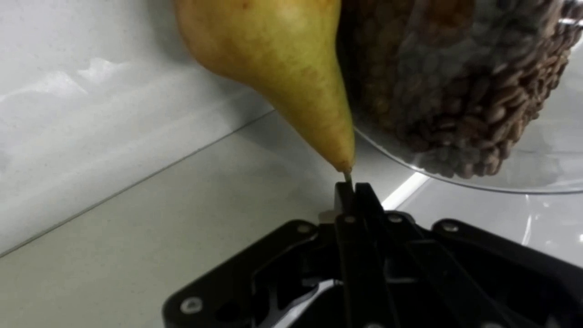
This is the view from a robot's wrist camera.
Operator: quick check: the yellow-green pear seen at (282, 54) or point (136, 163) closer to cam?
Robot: the yellow-green pear seen at (282, 54)
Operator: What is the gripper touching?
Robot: The pear's stem
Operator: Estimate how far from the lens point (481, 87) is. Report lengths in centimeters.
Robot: 12.1 centimeters
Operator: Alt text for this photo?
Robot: A black gripper at the stem of a yellow-green pear, beside a clear container of brown beans.
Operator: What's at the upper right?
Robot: It is a clear container with brown beans that look like coffee beans.
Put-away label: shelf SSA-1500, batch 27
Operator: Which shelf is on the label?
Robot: SSA-1500
